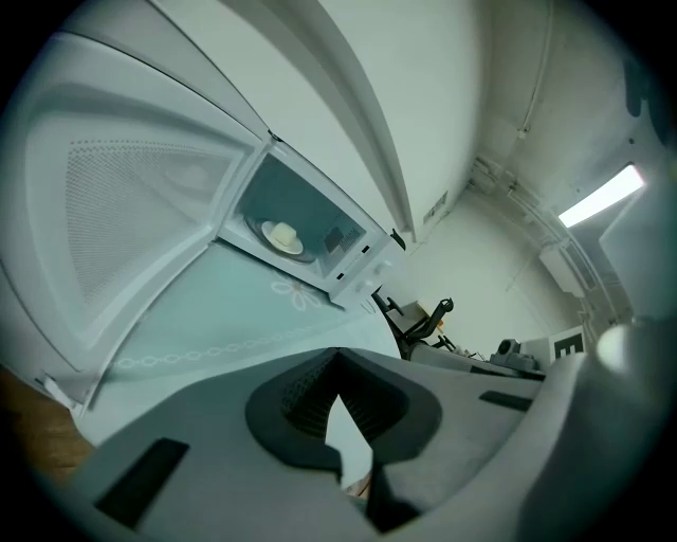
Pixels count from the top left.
**In this image, is the point at (x=313, y=182) over 5.5in away from the camera? Return a boolean.**
True

**From the camera, how far is the pale dish seen at (x=280, y=235)? Reply in plain English.**
The pale dish seen at (x=280, y=235) is at a depth of 15.3in.

**Camera-to-point at (x=231, y=328) range? Reply in plain English.**
The estimated depth of the point at (x=231, y=328) from the camera is 8.2in.

**Is the point at (x=377, y=150) more remote from the camera than the point at (x=432, y=303)? Return a boolean.**
False

**Judge whether the point at (x=352, y=308) lies more than 10in away from the camera. Return a boolean.**
True

**Need the camera-distance difference: the point at (x=322, y=131) minus the point at (x=226, y=210). Reply in plain English.**
In this image, the point at (x=322, y=131) is behind the point at (x=226, y=210) by roughly 12.9in.

